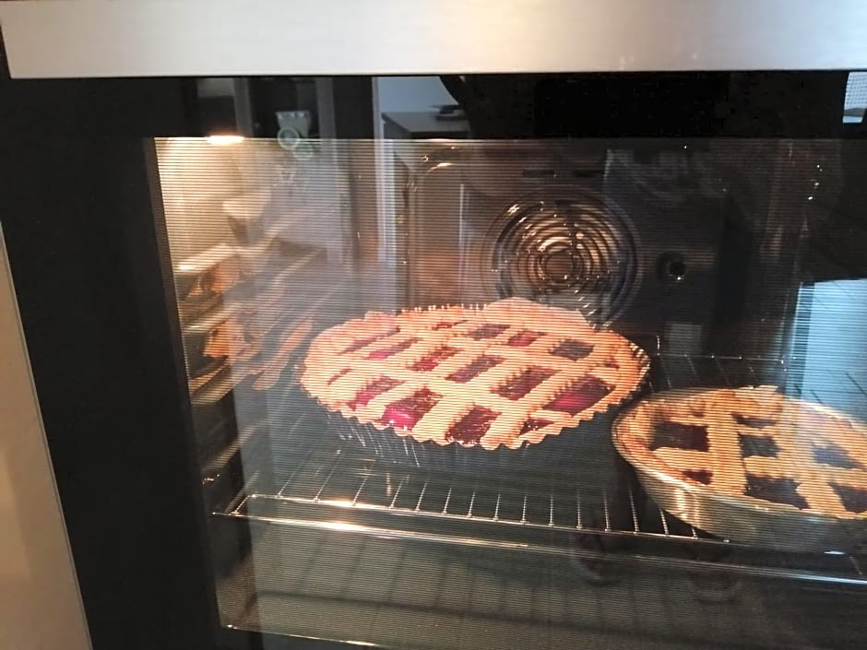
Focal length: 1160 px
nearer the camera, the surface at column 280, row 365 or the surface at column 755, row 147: surface at column 755, row 147
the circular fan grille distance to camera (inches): 43
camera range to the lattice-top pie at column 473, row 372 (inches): 45
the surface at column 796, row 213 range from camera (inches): 40
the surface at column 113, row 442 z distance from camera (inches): 45
